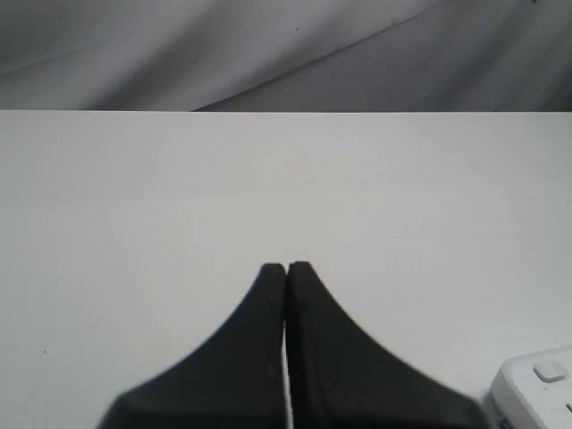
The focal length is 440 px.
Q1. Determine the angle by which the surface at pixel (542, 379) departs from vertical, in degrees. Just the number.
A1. 89

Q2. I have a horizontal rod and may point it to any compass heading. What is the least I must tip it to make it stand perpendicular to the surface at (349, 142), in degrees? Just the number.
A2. 90

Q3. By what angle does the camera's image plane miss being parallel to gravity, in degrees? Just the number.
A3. 35

